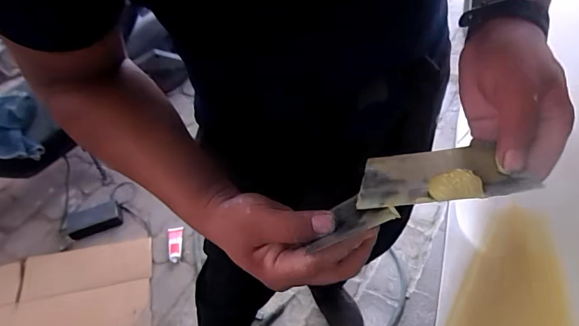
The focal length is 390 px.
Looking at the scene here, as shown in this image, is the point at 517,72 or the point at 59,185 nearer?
the point at 517,72

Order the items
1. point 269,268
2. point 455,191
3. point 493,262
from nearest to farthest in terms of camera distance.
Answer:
point 455,191
point 269,268
point 493,262

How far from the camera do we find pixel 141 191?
1.575 metres

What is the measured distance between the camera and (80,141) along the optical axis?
420 mm

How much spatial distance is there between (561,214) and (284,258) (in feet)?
0.956

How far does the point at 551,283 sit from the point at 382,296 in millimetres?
934

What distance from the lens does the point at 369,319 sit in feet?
3.929

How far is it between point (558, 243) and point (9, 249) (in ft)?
5.334

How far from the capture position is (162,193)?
398 mm

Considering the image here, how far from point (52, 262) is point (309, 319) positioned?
0.944 metres

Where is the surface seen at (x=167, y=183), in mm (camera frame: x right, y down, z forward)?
(-121, 20, 389)

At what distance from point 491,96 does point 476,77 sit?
0.091ft

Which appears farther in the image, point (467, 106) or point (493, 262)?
point (493, 262)

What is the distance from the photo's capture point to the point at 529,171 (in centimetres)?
30.7

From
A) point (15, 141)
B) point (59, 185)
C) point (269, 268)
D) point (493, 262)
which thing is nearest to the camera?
point (269, 268)

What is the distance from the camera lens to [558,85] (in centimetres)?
30.7

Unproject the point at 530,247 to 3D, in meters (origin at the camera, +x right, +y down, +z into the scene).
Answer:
(0.266, 0.094, 0.435)

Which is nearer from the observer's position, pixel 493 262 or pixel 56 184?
pixel 493 262

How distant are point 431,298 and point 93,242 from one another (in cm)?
119.3

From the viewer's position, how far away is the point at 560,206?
0.402 meters

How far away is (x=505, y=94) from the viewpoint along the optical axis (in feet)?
1.010

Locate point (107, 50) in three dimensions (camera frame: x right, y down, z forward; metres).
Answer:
(-0.196, -0.121, 0.425)

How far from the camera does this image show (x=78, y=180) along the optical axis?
1593 mm
